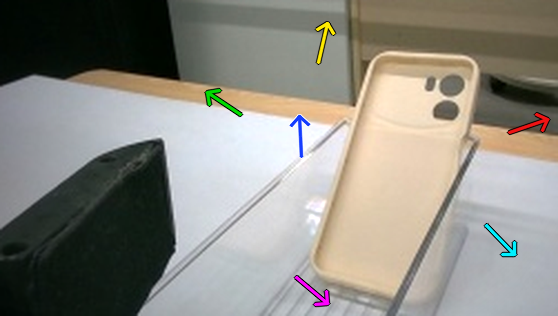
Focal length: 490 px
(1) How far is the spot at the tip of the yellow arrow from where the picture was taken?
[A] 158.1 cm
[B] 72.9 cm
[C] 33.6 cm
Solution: A
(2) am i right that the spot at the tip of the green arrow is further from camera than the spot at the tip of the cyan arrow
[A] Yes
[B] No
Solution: A
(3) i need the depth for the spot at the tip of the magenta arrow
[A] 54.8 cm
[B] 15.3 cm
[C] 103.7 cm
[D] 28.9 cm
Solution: D
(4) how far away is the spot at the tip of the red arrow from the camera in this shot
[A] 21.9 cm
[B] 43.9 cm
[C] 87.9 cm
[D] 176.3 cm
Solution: D
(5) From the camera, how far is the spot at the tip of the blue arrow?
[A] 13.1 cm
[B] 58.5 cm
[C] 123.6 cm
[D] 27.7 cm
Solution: B
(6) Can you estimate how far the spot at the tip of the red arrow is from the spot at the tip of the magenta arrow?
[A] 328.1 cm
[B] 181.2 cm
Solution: B
